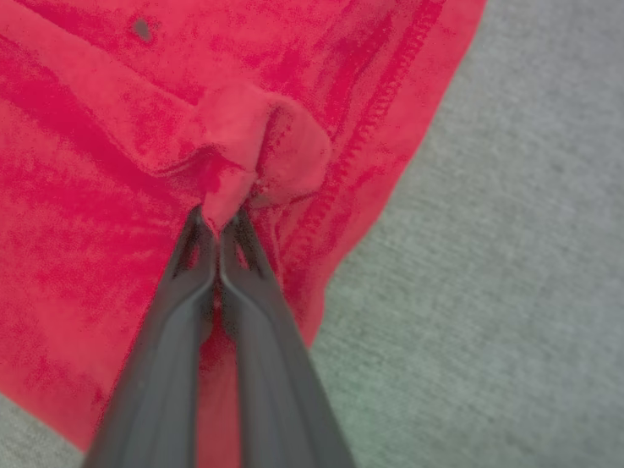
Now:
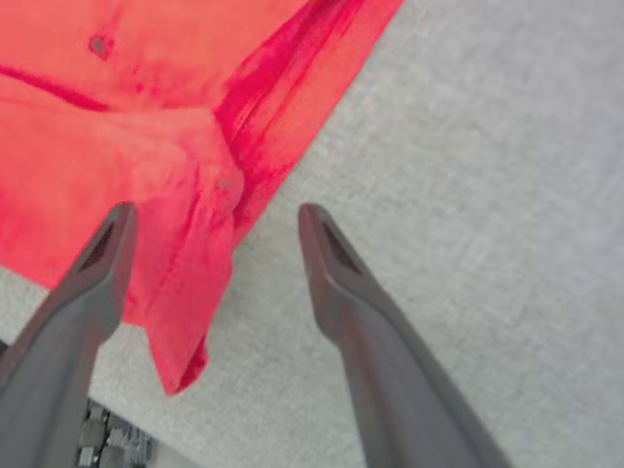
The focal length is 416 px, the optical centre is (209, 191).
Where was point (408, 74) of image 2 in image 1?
[411, 367]
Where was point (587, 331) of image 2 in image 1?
out of view
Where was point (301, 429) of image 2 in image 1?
out of view
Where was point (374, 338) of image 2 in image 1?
on the gripper
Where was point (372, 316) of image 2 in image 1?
on the gripper
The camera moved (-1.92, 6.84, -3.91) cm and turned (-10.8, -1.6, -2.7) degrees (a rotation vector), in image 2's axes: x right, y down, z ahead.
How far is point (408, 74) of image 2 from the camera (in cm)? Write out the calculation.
Match in image 1: (411, 367)
Lens distortion: small
Without the rotation = (411, 367) rotated by (10.8, 1.6, 2.7) degrees = (406, 291)
Shift in y = 291 - 74 = 217 px
Pixels from centre = 291 - 191 = 100 px
Depth = (focal length * move down - pixels from centre * move ahead) / shift = (416 * 6.84 - 100 * (-3.91)) / 217 = (2845.44 - (-391)) / 217 = 3236.44 / 217 = 14.9 cm
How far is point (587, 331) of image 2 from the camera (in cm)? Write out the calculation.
Match in image 1: out of view, so can't triangulate
Estimated depth ~ 14.7 cm
